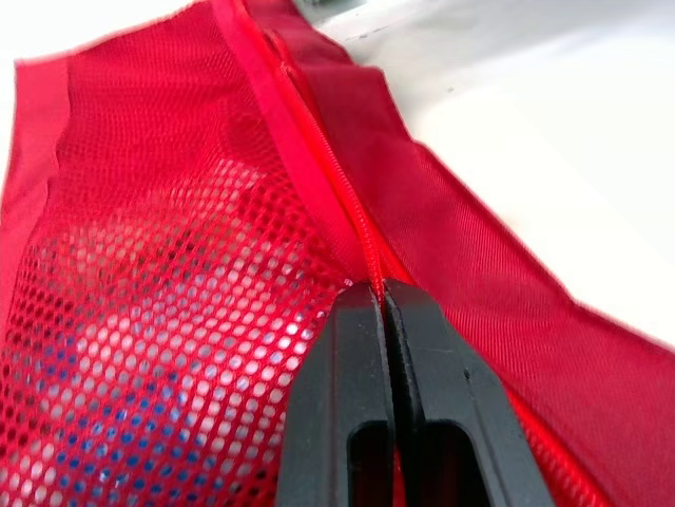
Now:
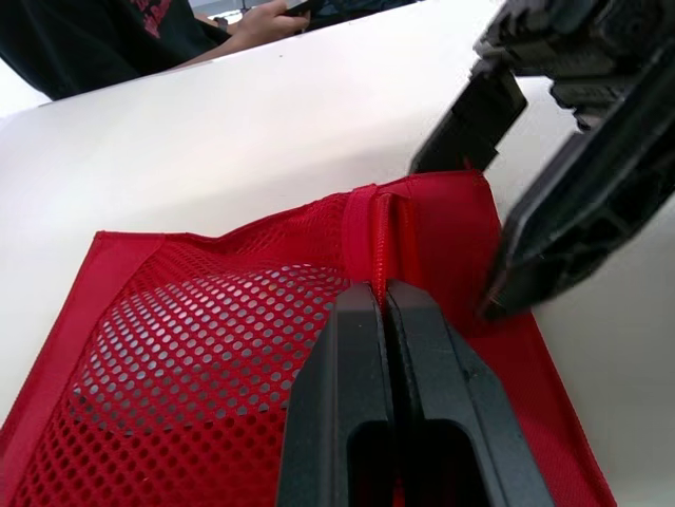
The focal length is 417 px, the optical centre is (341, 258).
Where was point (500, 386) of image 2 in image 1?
on the gripper
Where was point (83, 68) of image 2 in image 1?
out of view
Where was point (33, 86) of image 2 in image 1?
out of view
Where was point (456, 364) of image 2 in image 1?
on the gripper
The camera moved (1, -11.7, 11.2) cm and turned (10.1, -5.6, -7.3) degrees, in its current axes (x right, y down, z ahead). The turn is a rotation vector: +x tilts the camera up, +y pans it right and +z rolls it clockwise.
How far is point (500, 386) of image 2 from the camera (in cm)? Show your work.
Same point in image 1: it moves with the camera, so can't triangulate
Estimated depth ≈ 6.2 cm
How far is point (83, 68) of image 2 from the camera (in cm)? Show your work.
Same point in image 1: out of view, so can't triangulate
Estimated depth ≈ 57.8 cm
